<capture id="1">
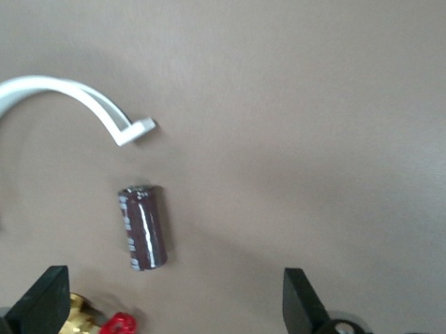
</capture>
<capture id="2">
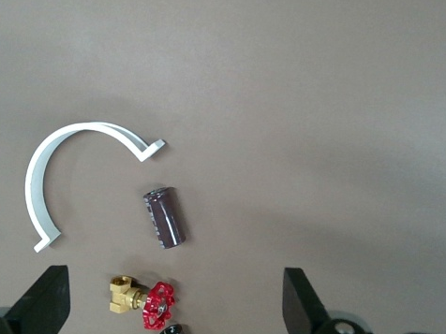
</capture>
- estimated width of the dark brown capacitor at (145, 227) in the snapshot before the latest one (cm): 2.7
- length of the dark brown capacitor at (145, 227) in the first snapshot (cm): 6.6
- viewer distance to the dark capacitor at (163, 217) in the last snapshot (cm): 38.9
